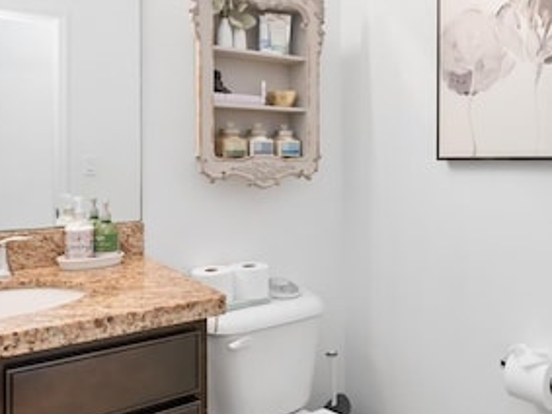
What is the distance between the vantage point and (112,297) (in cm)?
127

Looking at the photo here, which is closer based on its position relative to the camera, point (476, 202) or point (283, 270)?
point (476, 202)

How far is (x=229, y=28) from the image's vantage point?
5.80 ft

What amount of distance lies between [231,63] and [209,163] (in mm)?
383

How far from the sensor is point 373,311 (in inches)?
82.8

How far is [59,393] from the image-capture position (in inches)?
43.4

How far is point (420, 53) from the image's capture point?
71.0 inches

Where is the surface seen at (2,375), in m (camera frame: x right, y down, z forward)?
(-0.50, 0.30, 1.05)

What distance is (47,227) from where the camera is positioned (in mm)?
1611

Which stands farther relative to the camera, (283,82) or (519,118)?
(283,82)

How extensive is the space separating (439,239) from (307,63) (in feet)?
2.45

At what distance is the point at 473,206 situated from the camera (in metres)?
1.68

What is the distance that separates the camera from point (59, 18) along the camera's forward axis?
5.18 ft

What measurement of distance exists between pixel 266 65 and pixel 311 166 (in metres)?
0.41

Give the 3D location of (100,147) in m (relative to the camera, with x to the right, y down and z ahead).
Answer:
(-0.54, -0.19, 1.67)

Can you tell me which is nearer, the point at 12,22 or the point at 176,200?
the point at 12,22

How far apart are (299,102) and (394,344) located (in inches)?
36.6

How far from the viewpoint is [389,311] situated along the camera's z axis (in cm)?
203

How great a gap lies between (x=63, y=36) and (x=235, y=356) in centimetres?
107

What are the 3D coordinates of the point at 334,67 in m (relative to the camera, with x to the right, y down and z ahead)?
(0.23, -0.56, 2.11)

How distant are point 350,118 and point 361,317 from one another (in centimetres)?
77
